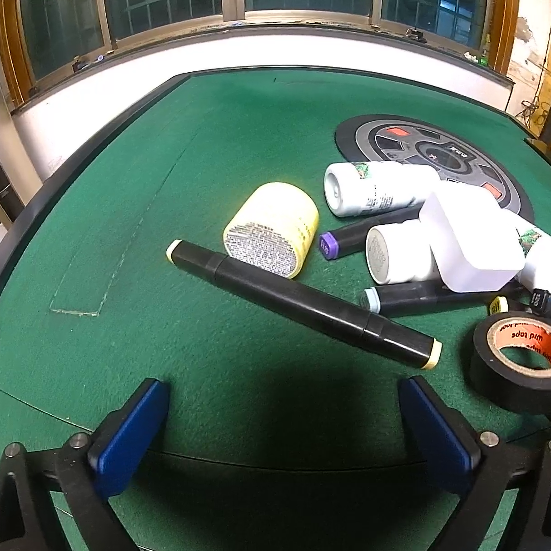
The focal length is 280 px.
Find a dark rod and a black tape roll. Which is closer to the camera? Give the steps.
Dark rod: at (338, 318), depth ≈ 11.4 cm
Black tape roll: at (497, 386), depth ≈ 8.2 cm
Depths: 8.2 < 11.4
Closer to the camera: black tape roll
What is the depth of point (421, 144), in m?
0.226
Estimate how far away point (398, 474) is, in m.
0.086
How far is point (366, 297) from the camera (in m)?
0.123
